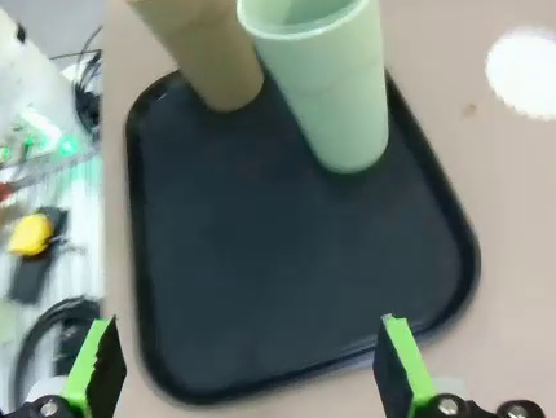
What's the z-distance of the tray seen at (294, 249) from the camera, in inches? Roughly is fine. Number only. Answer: 14
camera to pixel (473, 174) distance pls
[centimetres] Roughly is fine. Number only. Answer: 33
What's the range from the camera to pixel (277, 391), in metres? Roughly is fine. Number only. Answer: 0.31
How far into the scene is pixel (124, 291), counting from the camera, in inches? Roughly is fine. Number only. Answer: 15
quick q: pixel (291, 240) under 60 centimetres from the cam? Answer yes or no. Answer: yes
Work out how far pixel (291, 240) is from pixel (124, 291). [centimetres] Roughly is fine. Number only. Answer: 15
